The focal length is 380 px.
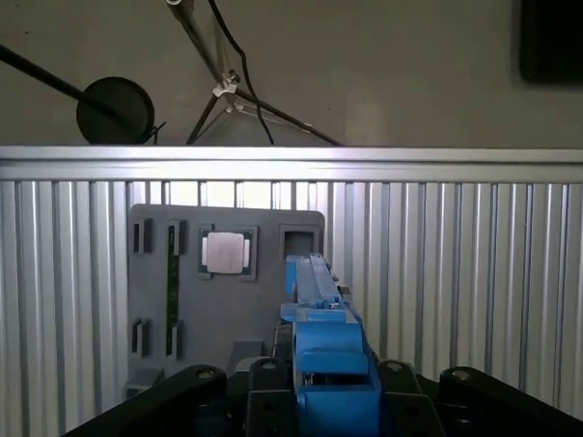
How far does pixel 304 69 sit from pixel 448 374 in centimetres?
121.1

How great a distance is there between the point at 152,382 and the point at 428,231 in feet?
1.08

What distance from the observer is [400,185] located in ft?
1.37

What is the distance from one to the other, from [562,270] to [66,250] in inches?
21.55

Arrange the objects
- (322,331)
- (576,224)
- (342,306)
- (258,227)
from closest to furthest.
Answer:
(322,331), (342,306), (258,227), (576,224)

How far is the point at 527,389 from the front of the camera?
428 millimetres

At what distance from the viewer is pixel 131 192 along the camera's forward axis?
40.3 cm

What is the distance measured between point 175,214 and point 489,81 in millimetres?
1212

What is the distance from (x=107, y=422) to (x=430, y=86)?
1329 mm

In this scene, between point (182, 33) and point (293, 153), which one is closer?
point (293, 153)

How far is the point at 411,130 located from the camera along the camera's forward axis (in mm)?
1225

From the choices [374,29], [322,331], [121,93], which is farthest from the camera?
[374,29]

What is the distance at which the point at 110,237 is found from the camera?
0.40 meters

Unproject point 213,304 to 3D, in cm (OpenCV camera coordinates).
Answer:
(-8.2, 9.1, 40.4)

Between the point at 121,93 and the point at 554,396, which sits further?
the point at 121,93

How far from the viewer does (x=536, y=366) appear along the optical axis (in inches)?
16.83

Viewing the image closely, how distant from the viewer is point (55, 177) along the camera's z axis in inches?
15.61

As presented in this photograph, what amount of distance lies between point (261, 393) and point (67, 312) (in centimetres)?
39.2

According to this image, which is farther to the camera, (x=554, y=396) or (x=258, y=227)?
(x=554, y=396)

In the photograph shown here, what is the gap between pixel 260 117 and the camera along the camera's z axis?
3.552 ft

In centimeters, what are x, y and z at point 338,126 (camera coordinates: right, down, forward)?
(14.8, -29.0, 121.5)

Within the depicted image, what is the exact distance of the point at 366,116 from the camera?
4.000ft

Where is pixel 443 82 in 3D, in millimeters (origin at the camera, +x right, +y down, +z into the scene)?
(487, -436, 1229)
